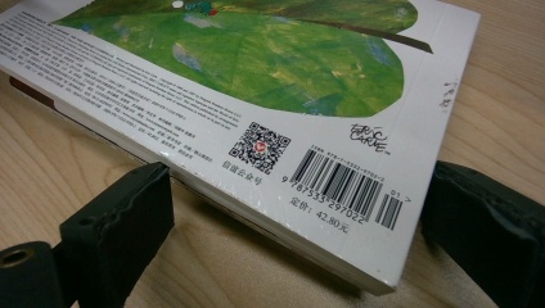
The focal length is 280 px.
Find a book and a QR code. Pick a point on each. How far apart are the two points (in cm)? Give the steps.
Book: pixel (284, 96), depth ≈ 9.1 cm
QR code: pixel (260, 146), depth ≈ 8.2 cm
Offset across the image ≈ 1.8 cm
Depth offset = 9.1 - 8.2 = 0.9 cm
Straight-line distance = √(offset across the image² + depth offset²) = √(1.8² + 0.9²) = 2.0 cm
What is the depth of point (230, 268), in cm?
9.3
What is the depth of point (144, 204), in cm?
6.7
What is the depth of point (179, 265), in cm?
9.4
